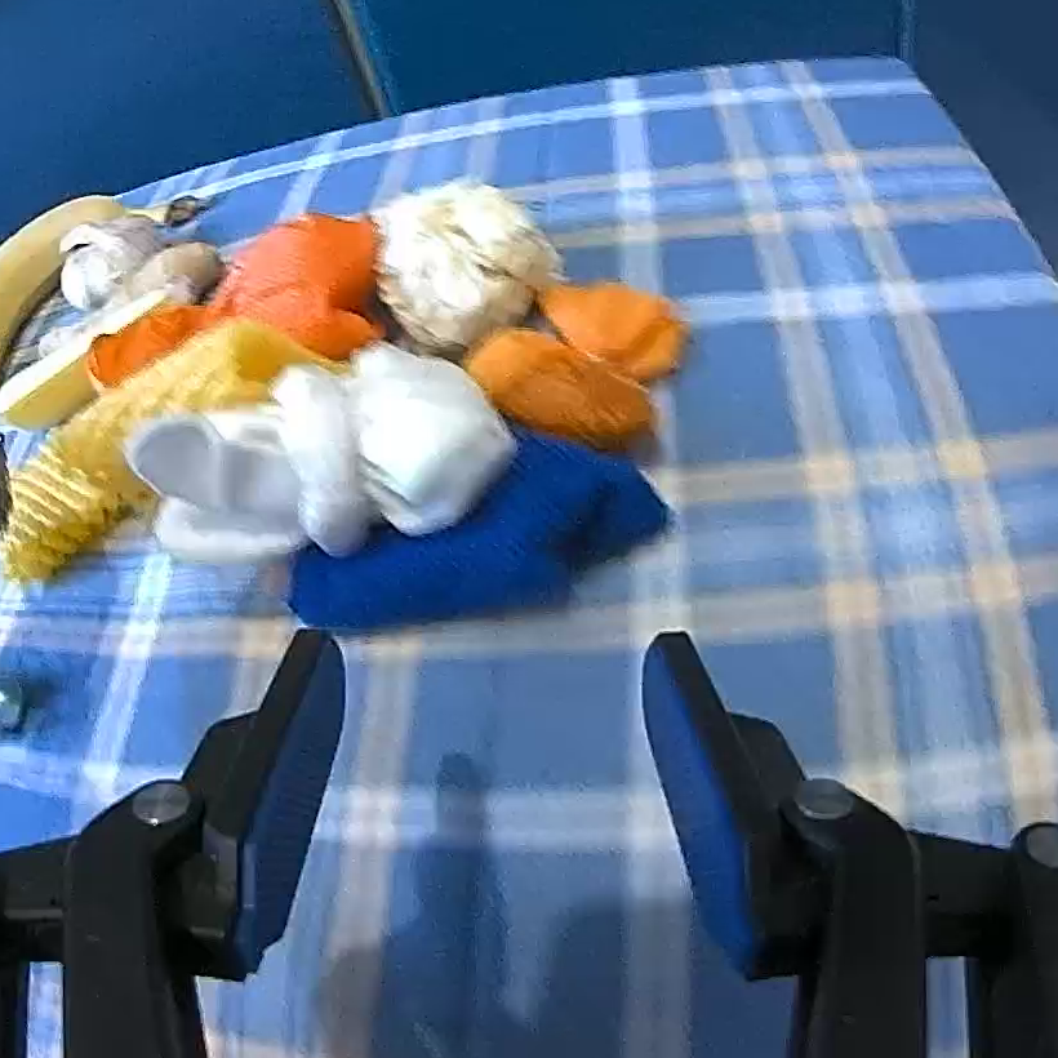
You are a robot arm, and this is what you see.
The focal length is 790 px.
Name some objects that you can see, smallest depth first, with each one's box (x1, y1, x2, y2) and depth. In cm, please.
- white cloth bundle: [126, 344, 515, 561]; 16.8 cm
- blue cloth: [289, 430, 668, 630]; 17.4 cm
- orange cloth: [464, 329, 655, 450]; 20.5 cm
- orange cloth: [539, 283, 688, 382]; 22.8 cm
- orange cloth: [88, 214, 383, 386]; 23.5 cm
- garlic bulb: [59, 215, 166, 311]; 32.3 cm

